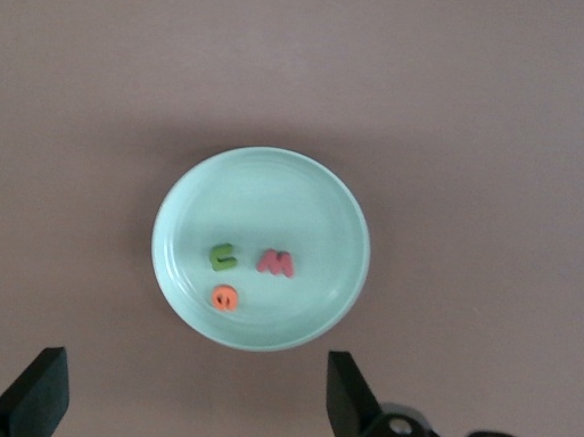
How broad is the blue plate at pixel (256, 199)? I need it in cm. Reply in plain English.
The blue plate at pixel (256, 199): about 19.7 cm.
The blue plate at pixel (256, 199) is how far from the camera? I need it in cm. Reply in plain English.
Maybe 41.6 cm.
